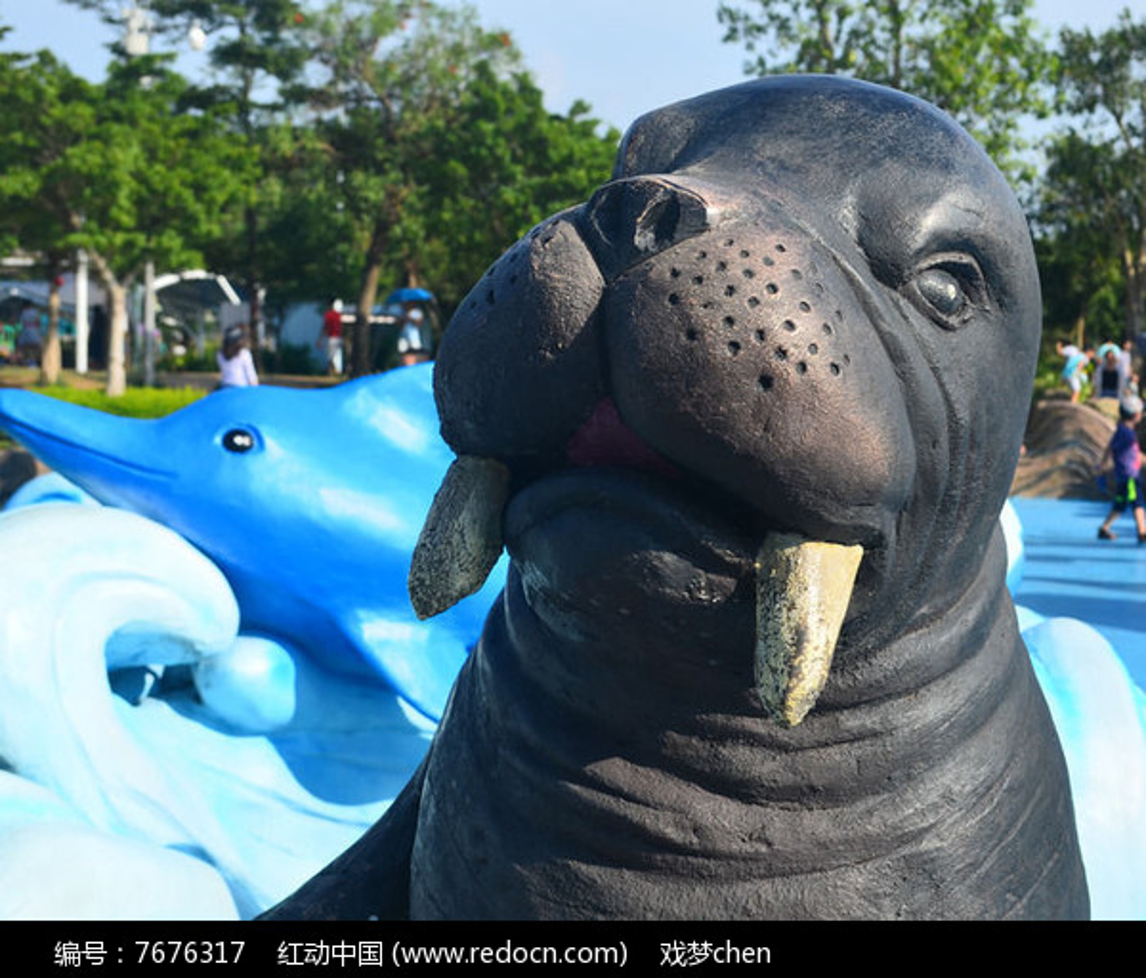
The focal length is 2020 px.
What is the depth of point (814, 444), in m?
2.28
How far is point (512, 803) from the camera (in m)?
2.63
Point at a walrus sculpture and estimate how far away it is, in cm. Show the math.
Pixel: (740, 541)
Edge pixels: (665, 914), (831, 83)
Span in pixels = sqrt((831 - 665)**2 + (914 - 83)**2) = 847 px
Real span ~ 105.0 cm
Depth = focal length * real span / span in pixels = 2020 * 105.0 / 847 = 250.4 cm
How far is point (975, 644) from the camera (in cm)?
265.9
